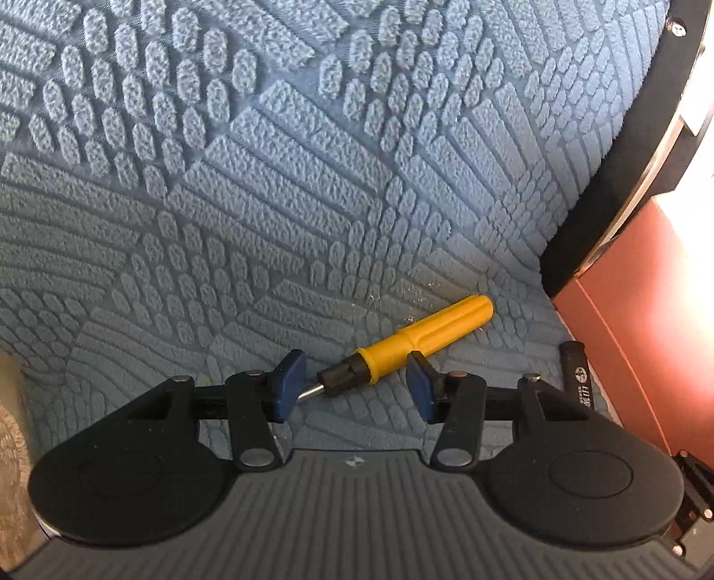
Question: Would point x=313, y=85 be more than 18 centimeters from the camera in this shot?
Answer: no

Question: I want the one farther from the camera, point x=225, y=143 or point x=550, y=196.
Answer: Point x=550, y=196, I'd say.

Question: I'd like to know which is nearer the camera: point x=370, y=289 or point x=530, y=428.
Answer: It looks like point x=530, y=428 is nearer.

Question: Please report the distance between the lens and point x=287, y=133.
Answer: I'd say 9.7 centimeters.

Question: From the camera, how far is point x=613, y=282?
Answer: Somewhere near 19.2 centimeters.

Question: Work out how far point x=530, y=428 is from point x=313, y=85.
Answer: Straight line: 10.9 centimeters.

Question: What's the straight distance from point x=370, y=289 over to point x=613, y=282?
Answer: I get 18.1 centimeters.

